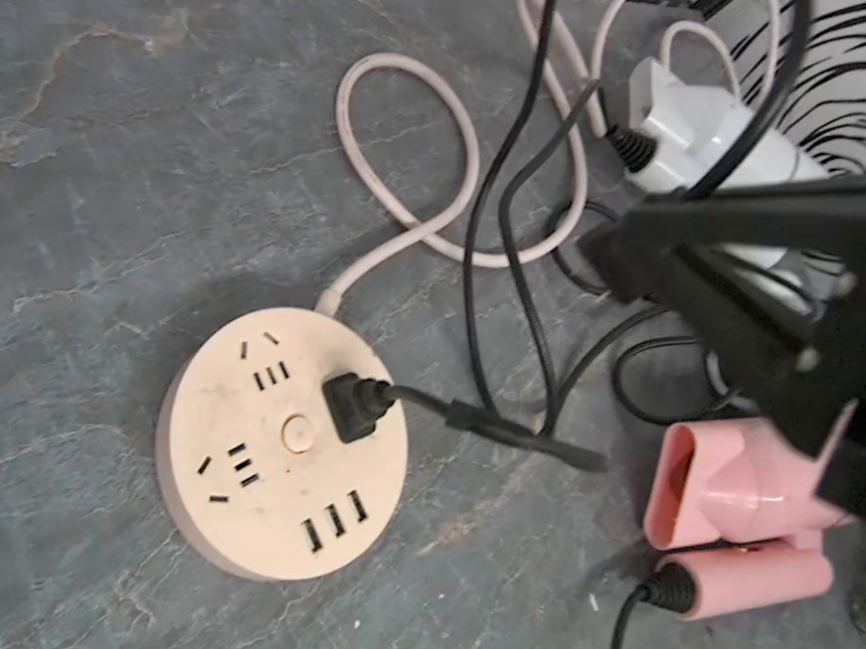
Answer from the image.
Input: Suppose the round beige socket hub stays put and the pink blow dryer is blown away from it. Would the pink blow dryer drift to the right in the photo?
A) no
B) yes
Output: B
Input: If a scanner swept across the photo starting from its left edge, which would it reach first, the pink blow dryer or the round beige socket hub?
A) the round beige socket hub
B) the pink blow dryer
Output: A
